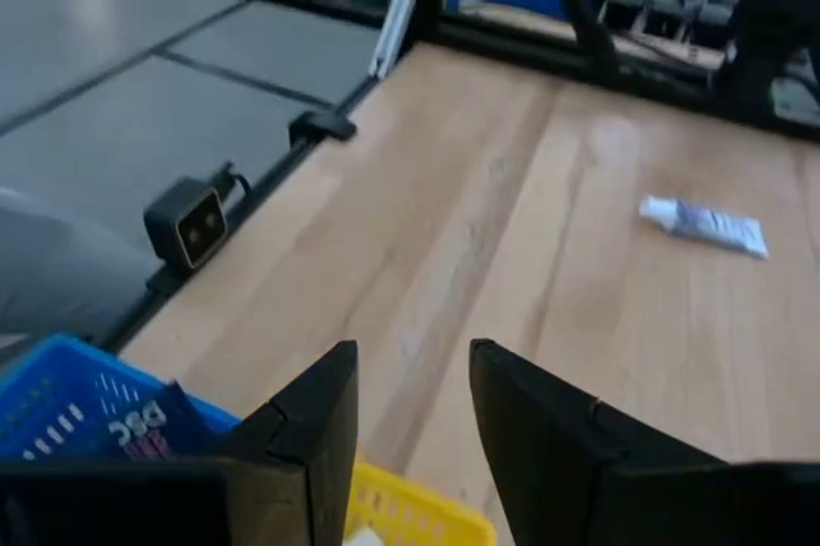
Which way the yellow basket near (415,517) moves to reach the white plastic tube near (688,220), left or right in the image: right.
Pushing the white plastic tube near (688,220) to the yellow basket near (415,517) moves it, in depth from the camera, closer
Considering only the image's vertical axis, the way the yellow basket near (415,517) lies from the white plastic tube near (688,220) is down.
